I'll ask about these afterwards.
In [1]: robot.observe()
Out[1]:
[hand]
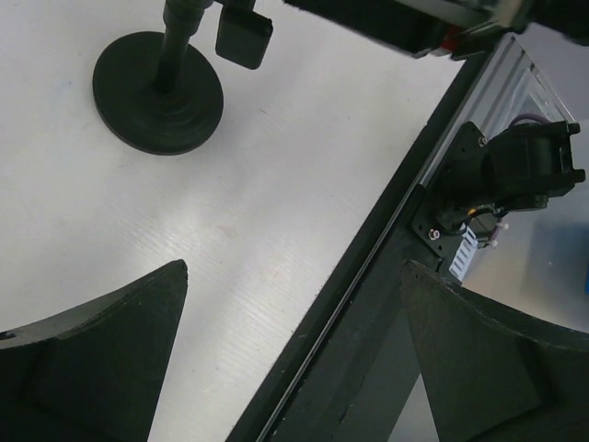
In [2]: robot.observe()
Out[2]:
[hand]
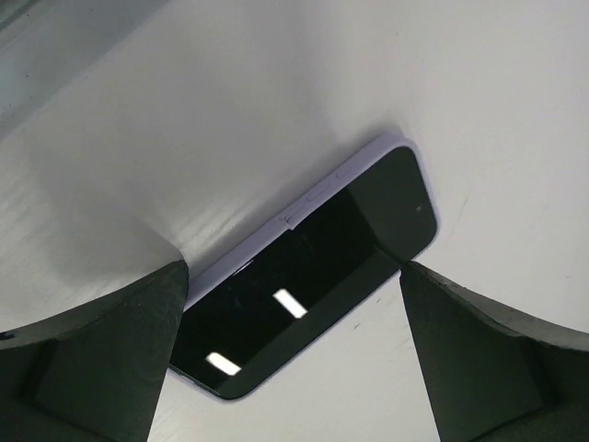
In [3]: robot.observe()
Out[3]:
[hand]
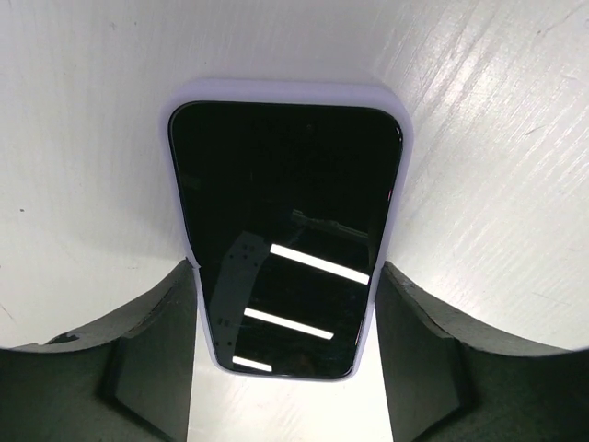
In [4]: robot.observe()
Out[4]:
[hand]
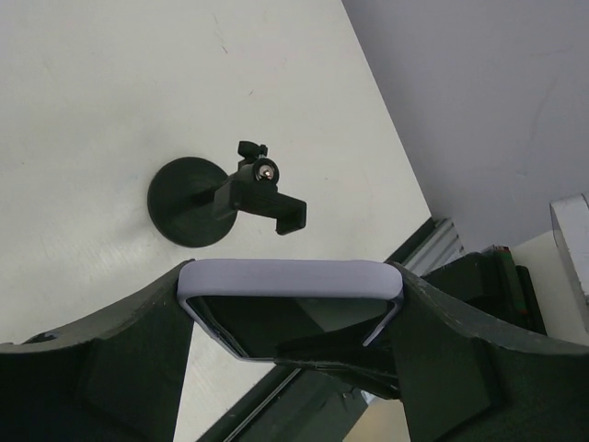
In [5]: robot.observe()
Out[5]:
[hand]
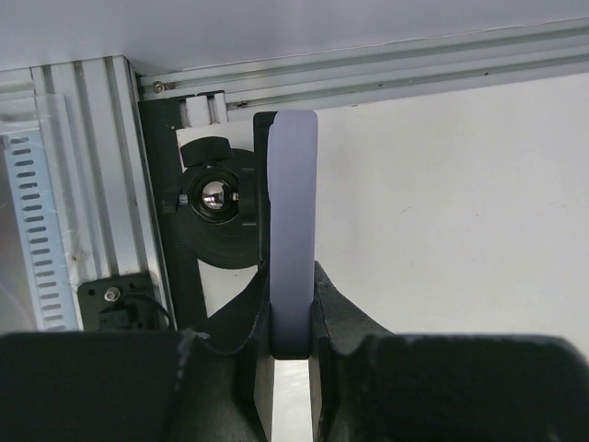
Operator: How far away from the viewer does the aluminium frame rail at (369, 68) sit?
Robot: It's about 38.9 cm away.
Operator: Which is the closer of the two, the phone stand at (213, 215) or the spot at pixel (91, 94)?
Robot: The phone stand at (213, 215) is closer to the camera.
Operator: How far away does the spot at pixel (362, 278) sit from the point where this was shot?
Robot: The camera is 37.4 cm from the spot at pixel (362, 278).
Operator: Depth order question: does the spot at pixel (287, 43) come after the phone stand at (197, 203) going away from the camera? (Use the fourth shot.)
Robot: Yes.
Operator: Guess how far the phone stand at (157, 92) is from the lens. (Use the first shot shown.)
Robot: Close to 31.4 cm.
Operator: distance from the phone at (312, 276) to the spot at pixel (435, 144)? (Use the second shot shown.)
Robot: My estimate is 9.2 cm.
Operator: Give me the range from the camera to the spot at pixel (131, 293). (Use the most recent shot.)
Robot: Somewhere near 36.0 cm.
